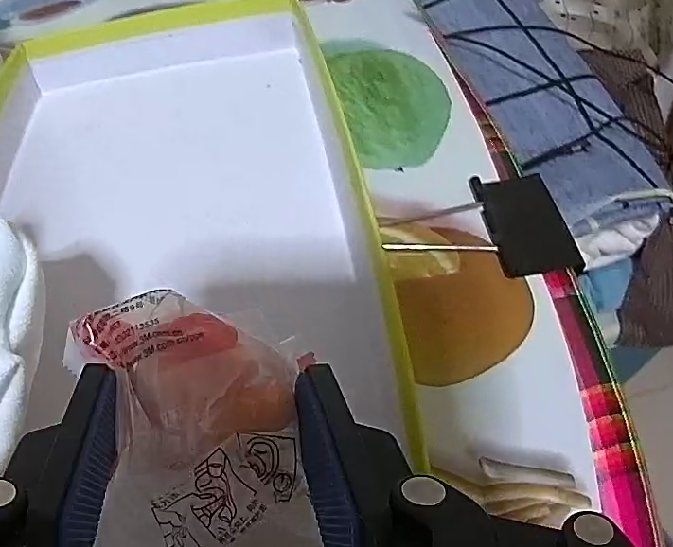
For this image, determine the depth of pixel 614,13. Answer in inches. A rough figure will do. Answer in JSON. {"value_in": 28}
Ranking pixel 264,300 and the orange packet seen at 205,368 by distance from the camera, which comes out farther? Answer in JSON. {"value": "pixel 264,300"}
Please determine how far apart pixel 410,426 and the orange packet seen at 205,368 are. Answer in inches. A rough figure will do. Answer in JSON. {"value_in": 2}
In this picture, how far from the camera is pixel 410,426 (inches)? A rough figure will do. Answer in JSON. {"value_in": 5}
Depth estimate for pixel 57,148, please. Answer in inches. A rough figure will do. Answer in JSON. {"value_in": 10}
